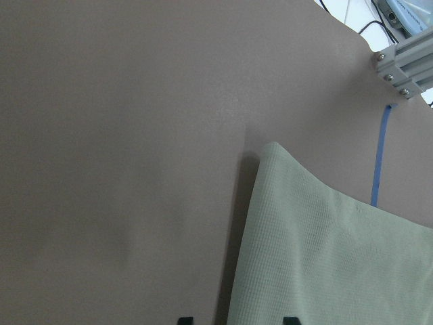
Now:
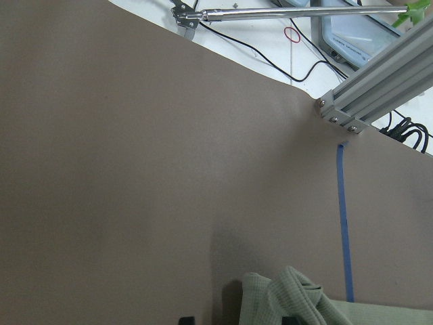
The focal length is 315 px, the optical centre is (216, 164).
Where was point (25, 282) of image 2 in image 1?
[60, 159]
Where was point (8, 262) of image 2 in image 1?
[45, 134]
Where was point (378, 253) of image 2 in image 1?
[401, 221]
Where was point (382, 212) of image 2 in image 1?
[413, 184]
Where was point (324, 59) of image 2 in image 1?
[380, 20]
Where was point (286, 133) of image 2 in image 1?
[339, 79]
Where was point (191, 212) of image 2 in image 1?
[233, 133]
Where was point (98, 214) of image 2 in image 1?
[141, 111]
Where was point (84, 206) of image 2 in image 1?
[129, 99]
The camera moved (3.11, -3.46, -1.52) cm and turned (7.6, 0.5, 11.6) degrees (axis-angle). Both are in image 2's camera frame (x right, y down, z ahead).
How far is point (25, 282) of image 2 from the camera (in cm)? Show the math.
Same point in image 1: (60, 159)
Lens distortion: small
With the camera's turn undone = (60, 159) rotated by (-7.6, -0.5, -11.6) degrees = (61, 233)
Parallax in y = 233 - 282 = -49 px
Pixels from centre = 233 - 164 = 69 px
Depth = (focal length * move down - pixels from centre * move ahead) / parallax = (315 * (-3.46) - 69 * (-1.52)) / (-49) = (-1089.9 - (-104.88)) / (-49) = -985.02 / (-49) = 20.1 cm
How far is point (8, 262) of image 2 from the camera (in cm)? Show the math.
Same point in image 1: (45, 134)
Lens distortion: small
With the camera's turn undone = (45, 134) rotated by (-7.6, -0.5, -11.6) degrees = (43, 211)
Parallax in y = 211 - 262 = -51 px
Pixels from centre = 211 - 164 = 47 px
Depth = (focal length * move down - pixels from centre * move ahead) / parallax = (315 * (-3.46) - 47 * (-1.52)) / (-51) = (-1089.9 - (-71.44)) / (-51) = -1018.46 / (-51) = 20.0 cm
